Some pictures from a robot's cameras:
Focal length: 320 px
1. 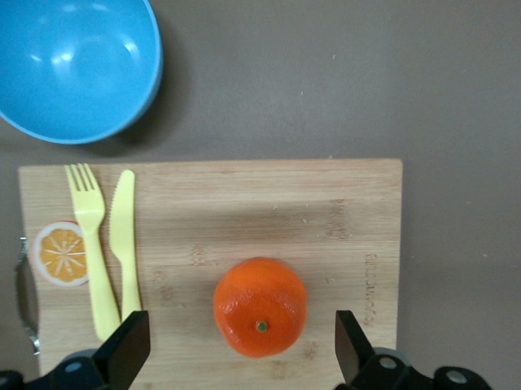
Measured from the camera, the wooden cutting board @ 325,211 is 275 millimetres away.
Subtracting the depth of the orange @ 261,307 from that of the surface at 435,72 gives 49 millimetres.
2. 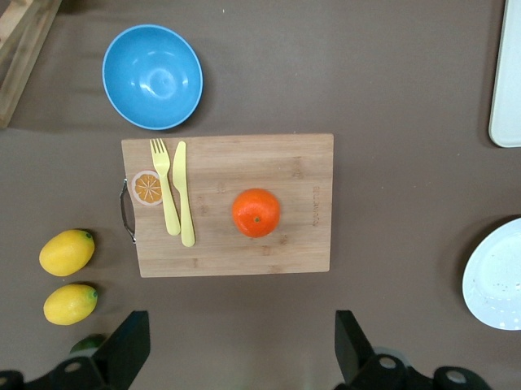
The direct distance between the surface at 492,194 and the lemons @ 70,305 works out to 733 millimetres.
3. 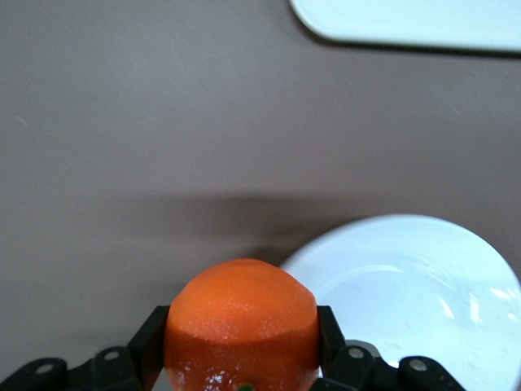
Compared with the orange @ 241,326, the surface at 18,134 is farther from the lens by 78 millimetres.
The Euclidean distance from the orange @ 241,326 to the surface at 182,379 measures 31 millimetres.
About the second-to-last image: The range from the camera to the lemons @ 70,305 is 512 millimetres.
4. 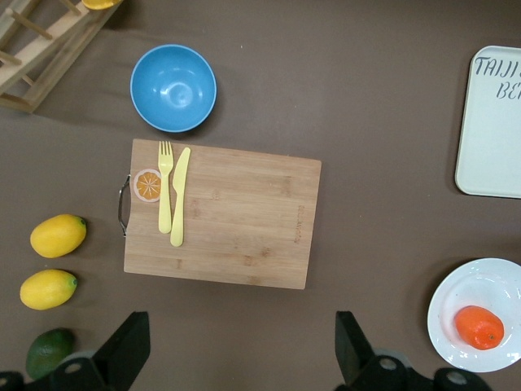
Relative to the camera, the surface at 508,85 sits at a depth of 568 millimetres.
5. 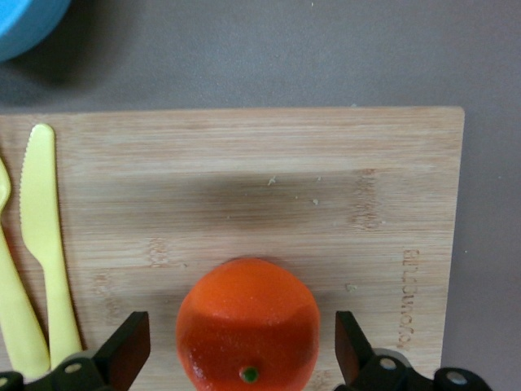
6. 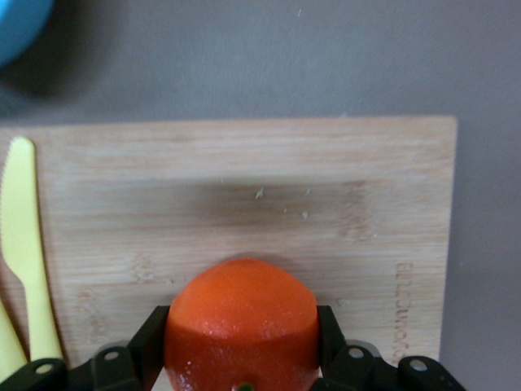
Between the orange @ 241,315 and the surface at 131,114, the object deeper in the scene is the surface at 131,114.
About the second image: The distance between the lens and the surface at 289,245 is 539 millimetres.
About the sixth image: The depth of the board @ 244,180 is 174 millimetres.
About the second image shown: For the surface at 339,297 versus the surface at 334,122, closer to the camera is the surface at 334,122.
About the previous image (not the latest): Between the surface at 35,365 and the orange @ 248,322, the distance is 149 millimetres.
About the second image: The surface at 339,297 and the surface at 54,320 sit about 487 millimetres from each other.
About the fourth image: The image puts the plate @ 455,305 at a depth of 608 millimetres.
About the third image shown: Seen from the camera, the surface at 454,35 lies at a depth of 217 millimetres.
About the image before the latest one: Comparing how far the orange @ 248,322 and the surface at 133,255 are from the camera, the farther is the surface at 133,255.
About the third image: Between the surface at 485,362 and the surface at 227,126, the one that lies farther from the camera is the surface at 485,362.
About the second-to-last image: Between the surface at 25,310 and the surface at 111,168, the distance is 101 millimetres.
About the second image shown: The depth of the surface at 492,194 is 536 millimetres.
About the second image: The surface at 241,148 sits 494 millimetres from the camera.
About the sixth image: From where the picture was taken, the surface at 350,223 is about 180 millimetres away.
